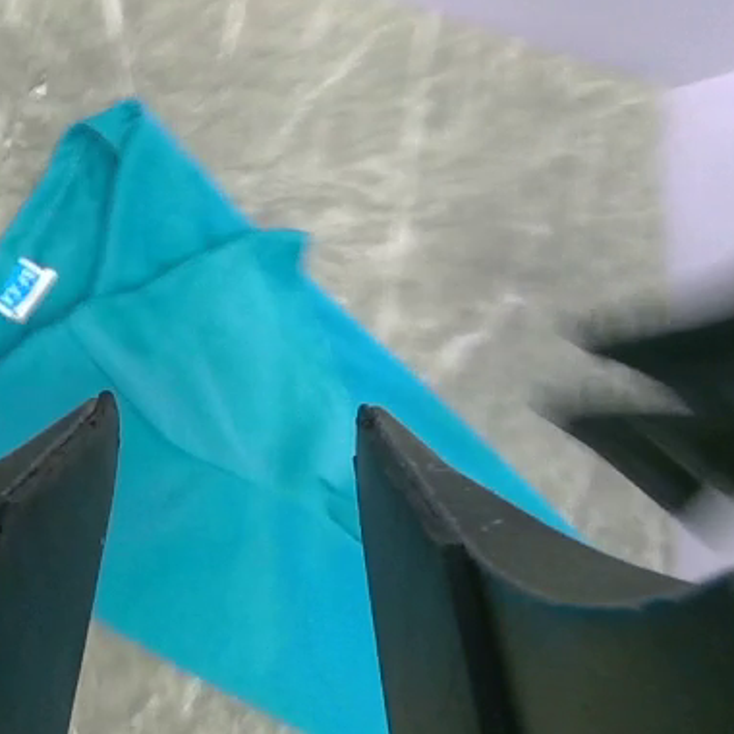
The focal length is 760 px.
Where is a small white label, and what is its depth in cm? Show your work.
Position in the image: (29, 281)
Opposite edges: (7, 315), (39, 266)
Size in the image = sqrt((39 - 7)^2 + (315 - 266)^2) = 59 px
True size: about 2.5 cm
Distance = focal length * true size / size in the image = 760 * 2.5 / 59 = 32.2 cm
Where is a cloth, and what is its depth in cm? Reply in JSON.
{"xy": [128, 284], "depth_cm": 35.5}
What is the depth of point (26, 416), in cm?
32.3
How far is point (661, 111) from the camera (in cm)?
71.2
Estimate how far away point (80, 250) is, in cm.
34.4
